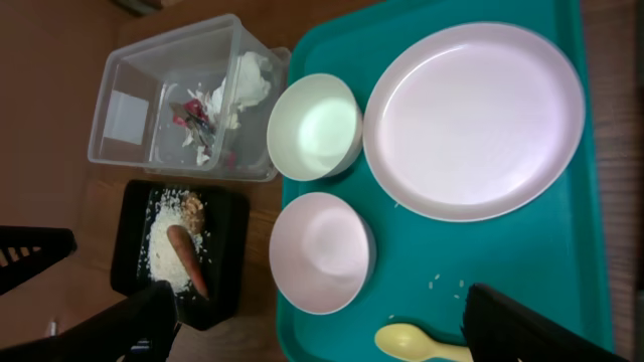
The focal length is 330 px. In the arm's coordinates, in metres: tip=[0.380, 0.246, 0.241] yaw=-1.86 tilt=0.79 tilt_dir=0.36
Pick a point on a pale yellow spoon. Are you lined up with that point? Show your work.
Pale yellow spoon: pixel (404, 341)
Spot straight below the gripper: (457, 256)
Gap right in the image ≈ -0.049 m
Gap up in the image ≈ -0.079 m
Image right, in the arm's axes = (cos(yaw), sin(yaw)) = (cos(-1.86), sin(-1.86)) = (-0.285, -0.958)
Image up, in the arm's axes = (-sin(yaw), cos(yaw)) = (0.958, -0.285)
Move = gap right × image right + gap up × image up = -0.049 × (-0.285, -0.958) + (-0.079) × (0.958, -0.285) = (-0.062, 0.069) m
Target = tip + move = (0.380, 0.246) + (-0.062, 0.069) = (0.318, 0.315) m
Distance to move = √((-0.062)² + 0.069²) = 0.093 m
Lined up (within 0.02 m)? 0.093 ≥ 0.02, so no
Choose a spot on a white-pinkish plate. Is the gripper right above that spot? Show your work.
White-pinkish plate: pixel (475, 115)
Spot straight below the gripper: (457, 256)
Gap right in the image ≈ 0.025 m
Gap up in the image ≈ 0.131 m
Image right, in the arm's axes = (cos(yaw), sin(yaw)) = (cos(-1.86), sin(-1.86)) = (-0.285, -0.958)
Image up, in the arm's axes = (-sin(yaw), cos(yaw)) = (0.958, -0.285)
Move = gap right × image right + gap up × image up = 0.025 × (-0.285, -0.958) + 0.131 × (0.958, -0.285) = (0.118, -0.061) m
Target = tip + move = (0.380, 0.246) + (0.118, -0.061) = (0.498, 0.185) m
Distance to move = √(0.118² + (-0.061)²) = 0.133 m
Lined up (within 0.02 m)? 0.133 ≥ 0.02, so no
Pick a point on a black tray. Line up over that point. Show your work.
Black tray: pixel (204, 312)
Spot straight below the gripper: (457, 256)
Gap right in the image ≈ -0.335 m
Gap up in the image ≈ -0.089 m
Image right, in the arm's axes = (cos(yaw), sin(yaw)) = (cos(-1.86), sin(-1.86)) = (-0.285, -0.958)
Image up, in the arm's axes = (-sin(yaw), cos(yaw)) = (0.958, -0.285)
Move = gap right × image right + gap up × image up = -0.335 × (-0.285, -0.958) + (-0.089) × (0.958, -0.285) = (0.010, 0.346) m
Target = tip + move = (0.380, 0.246) + (0.010, 0.346) = (0.390, 0.592) m
Distance to move = √(0.010² + 0.346²) = 0.346 m
Lined up before moving (within 0.02 m)? 0.346 ≥ 0.02, so no
